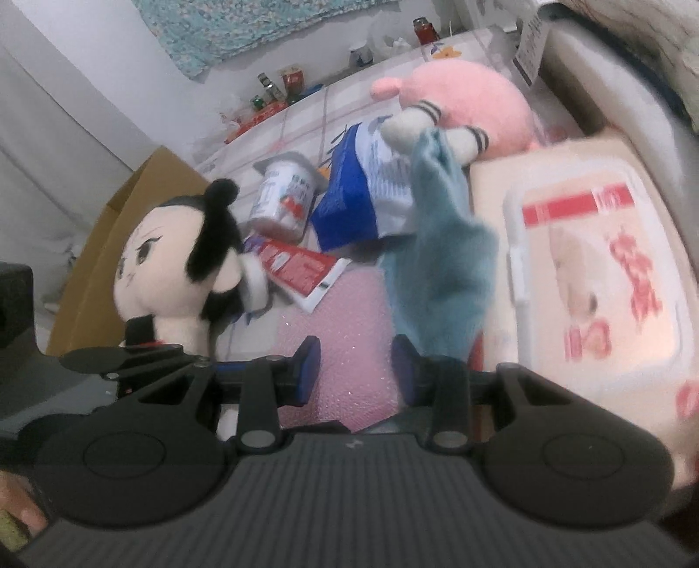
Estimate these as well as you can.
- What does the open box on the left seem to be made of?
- It seems to be made of brown cardboard.
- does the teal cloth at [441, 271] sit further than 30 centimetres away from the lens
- no
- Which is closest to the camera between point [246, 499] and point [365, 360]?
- point [246, 499]
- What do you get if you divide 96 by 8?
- Dividing 96 by 8 gives 12.
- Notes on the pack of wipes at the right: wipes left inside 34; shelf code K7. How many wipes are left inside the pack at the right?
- 34 wipes.
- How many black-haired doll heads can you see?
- Just one.
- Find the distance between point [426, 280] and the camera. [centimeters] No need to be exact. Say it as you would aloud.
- fourteen centimetres
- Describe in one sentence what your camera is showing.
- A black gripper is in front of a cluttered surface with soft toys, a pink item, a blue cloth, a red tube and a large pack with a plastic lid.
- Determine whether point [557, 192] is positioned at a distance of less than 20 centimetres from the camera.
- yes
